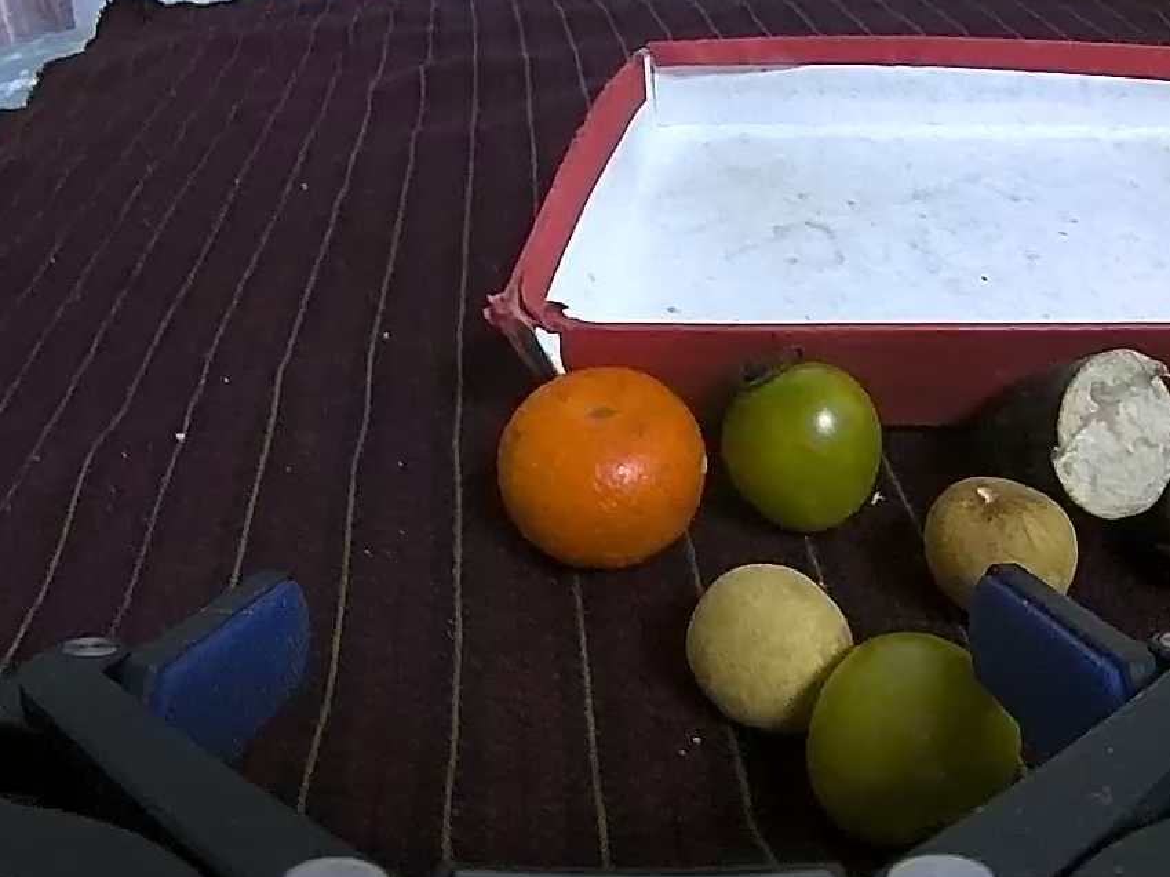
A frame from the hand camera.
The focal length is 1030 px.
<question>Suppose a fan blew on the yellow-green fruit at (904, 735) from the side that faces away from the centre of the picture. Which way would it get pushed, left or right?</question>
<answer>left</answer>
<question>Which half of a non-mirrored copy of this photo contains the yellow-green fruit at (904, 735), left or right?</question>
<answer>right</answer>
